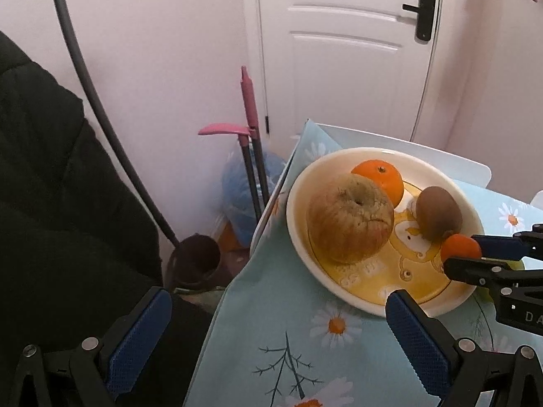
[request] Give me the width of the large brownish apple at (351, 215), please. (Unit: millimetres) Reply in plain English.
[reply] Width-wise, the large brownish apple at (351, 215) comes in at 69 millimetres.
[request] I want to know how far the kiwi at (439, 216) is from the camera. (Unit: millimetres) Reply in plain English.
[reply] Seen from the camera, the kiwi at (439, 216) lies at a depth of 203 millimetres.
